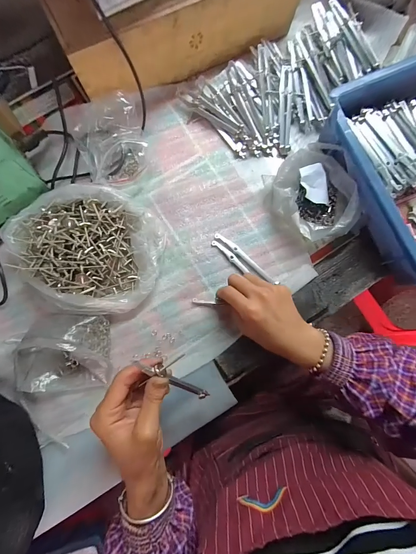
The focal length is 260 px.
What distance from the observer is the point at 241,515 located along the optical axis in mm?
265

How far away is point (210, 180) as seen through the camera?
40.1 centimetres

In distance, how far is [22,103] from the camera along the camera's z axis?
1.291ft

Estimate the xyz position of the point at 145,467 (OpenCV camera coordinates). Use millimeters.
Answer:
(-60, 182, 251)

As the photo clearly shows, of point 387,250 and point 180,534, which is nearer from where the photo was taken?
point 180,534

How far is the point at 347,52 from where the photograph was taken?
1.311 feet

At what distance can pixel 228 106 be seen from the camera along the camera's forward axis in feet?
1.290

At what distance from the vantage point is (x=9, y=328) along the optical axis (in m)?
0.364

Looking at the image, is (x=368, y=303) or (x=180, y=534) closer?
(x=180, y=534)

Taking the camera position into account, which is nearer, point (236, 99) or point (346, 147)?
point (346, 147)

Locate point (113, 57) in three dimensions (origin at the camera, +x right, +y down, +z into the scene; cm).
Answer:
(-12.0, -27.9, 33.3)

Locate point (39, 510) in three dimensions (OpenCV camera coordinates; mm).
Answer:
(-205, 285, 320)

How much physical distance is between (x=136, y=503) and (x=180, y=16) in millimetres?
555

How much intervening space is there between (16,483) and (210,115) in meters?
0.546

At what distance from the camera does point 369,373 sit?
29.7 cm

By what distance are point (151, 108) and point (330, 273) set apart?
0.371 m

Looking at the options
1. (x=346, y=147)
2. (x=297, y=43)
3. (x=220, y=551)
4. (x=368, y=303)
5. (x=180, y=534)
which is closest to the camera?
(x=220, y=551)

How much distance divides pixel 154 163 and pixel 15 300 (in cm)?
28.0

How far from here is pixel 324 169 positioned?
371mm

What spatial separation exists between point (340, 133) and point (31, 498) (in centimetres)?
59.2

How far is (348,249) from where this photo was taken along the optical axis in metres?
0.397

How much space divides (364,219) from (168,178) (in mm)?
290

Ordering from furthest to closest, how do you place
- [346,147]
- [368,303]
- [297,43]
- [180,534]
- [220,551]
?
[368,303], [297,43], [346,147], [180,534], [220,551]
